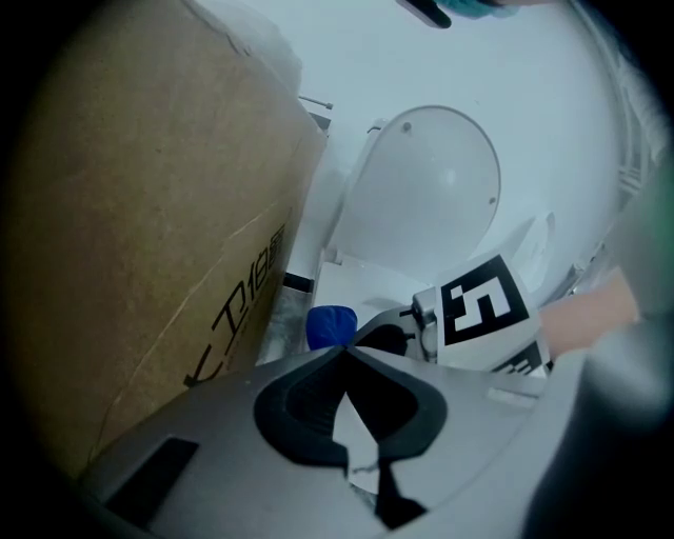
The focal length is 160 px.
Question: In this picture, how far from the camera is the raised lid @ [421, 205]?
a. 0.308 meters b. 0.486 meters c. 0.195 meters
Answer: a.

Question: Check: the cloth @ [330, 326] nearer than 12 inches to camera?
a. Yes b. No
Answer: a.

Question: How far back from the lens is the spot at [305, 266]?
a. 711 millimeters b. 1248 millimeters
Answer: a.

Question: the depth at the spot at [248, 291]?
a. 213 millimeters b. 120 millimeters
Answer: a.

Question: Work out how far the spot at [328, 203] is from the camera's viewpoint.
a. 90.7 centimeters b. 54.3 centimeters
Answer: b.

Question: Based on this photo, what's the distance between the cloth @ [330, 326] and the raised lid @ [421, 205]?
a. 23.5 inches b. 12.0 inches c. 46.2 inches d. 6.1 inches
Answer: b.

